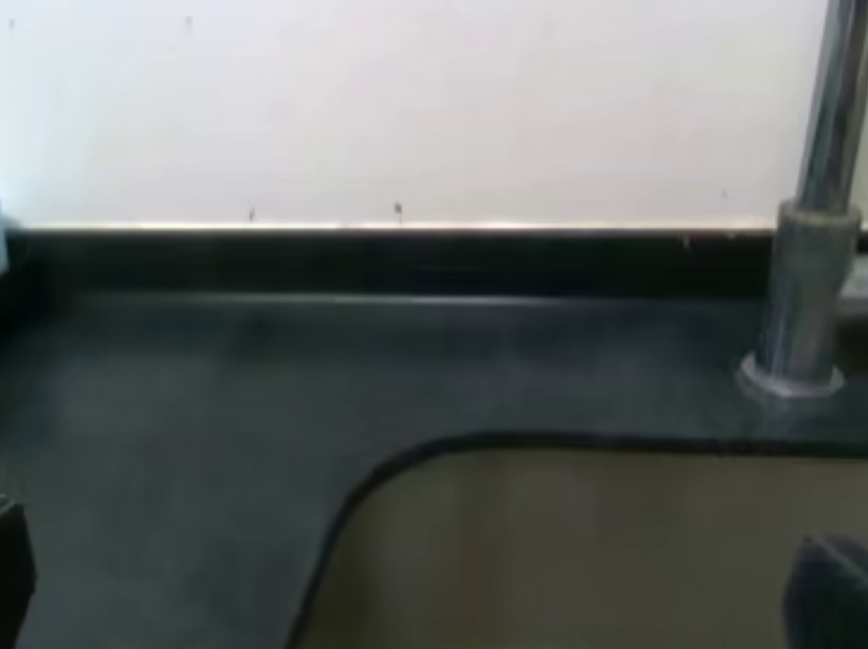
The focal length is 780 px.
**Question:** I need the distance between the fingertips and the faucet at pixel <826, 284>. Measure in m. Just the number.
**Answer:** 0.323

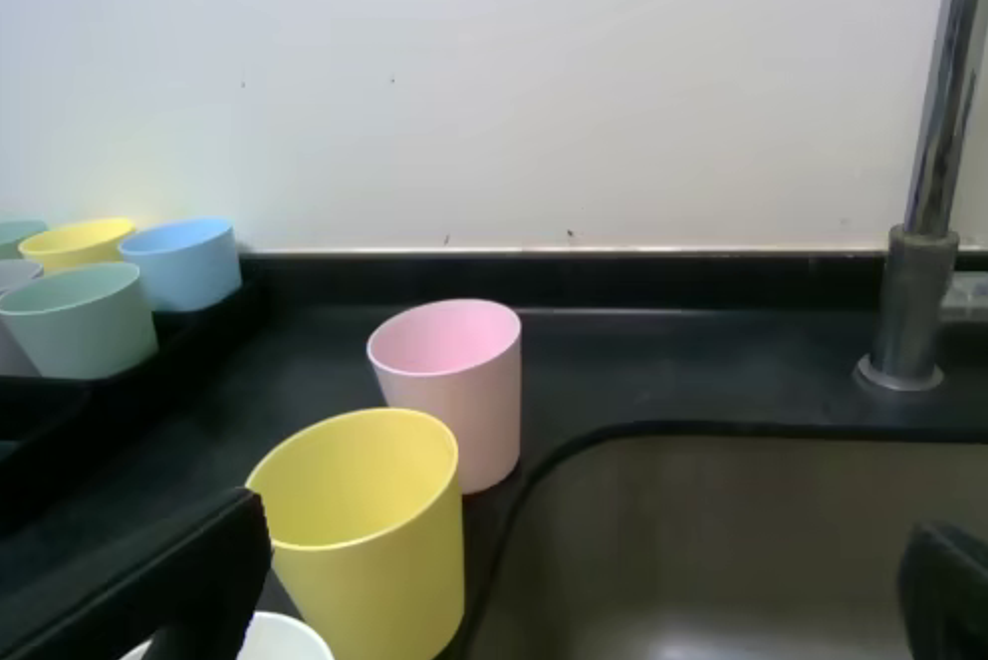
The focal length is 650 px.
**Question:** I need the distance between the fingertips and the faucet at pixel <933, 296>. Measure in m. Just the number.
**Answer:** 0.323

